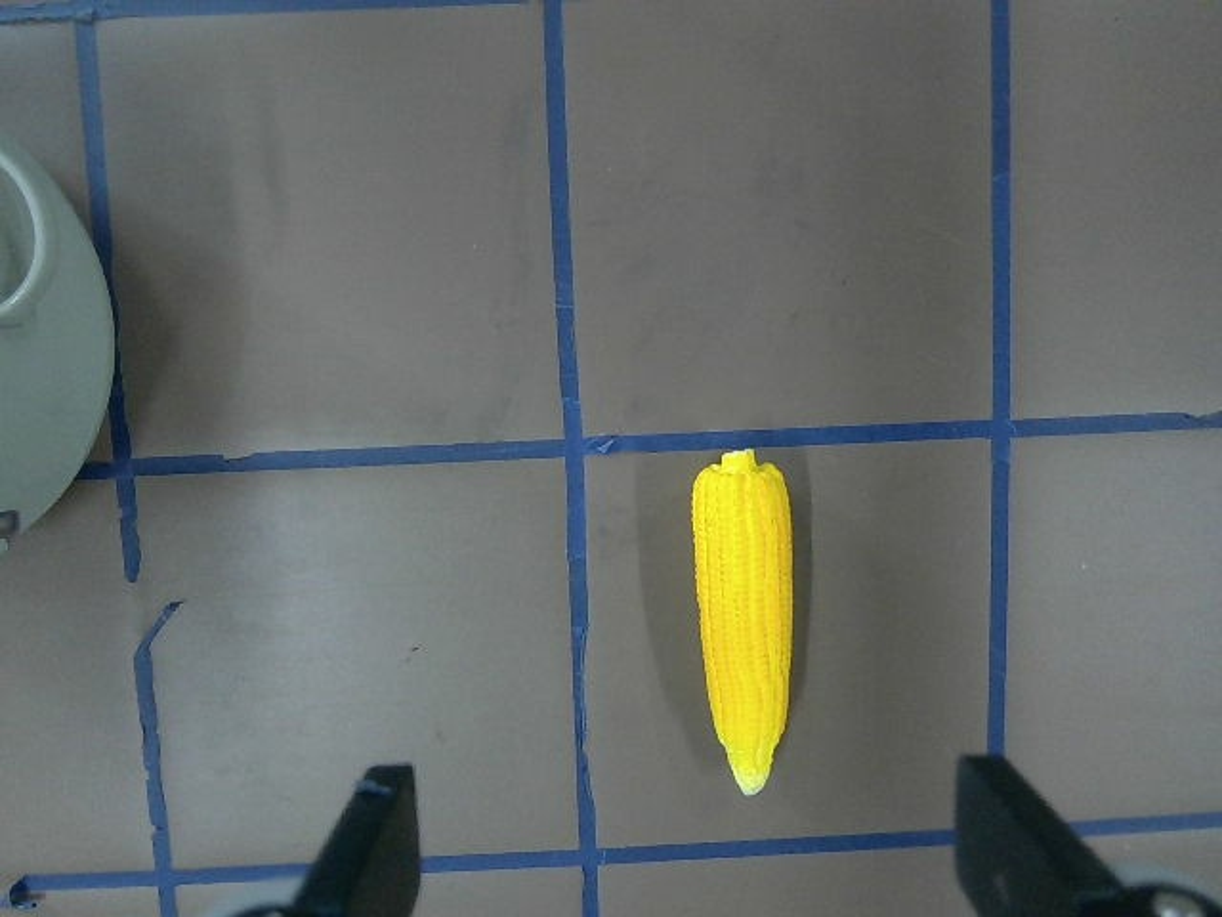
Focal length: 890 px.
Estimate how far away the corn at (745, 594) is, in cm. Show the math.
Physical span ≈ 18.6 cm
Endpoints: (738, 452), (757, 791)
Span in the image = sqrt((757 - 738)^2 + (791 - 452)^2) = 340 px
Depth = focal length * physical span / span in the image = 890 * 18.6 / 340 = 48.7 cm
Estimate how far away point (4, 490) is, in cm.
38.4
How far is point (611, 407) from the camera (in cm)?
48.1
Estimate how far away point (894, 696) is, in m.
0.504
